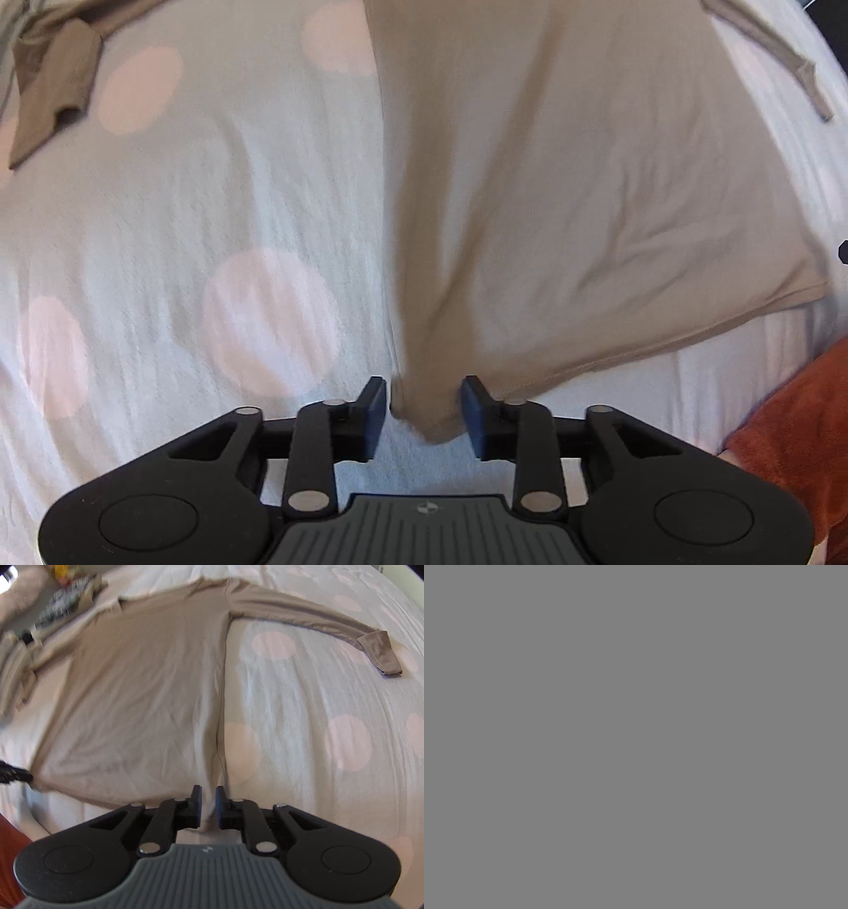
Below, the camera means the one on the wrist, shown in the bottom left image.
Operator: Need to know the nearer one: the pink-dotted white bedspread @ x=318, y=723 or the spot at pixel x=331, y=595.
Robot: That's the pink-dotted white bedspread @ x=318, y=723.
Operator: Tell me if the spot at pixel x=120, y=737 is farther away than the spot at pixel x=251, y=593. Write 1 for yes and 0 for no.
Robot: 0
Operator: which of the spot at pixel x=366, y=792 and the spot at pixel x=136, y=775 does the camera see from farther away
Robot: The more distant is the spot at pixel x=136, y=775.
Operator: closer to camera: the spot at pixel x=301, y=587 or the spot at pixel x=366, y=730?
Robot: Looks like the spot at pixel x=366, y=730.
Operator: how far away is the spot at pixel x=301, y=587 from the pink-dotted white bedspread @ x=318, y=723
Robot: ~0.379 m
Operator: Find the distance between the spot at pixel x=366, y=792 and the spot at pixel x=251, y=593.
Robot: Somewhere around 0.429 m.
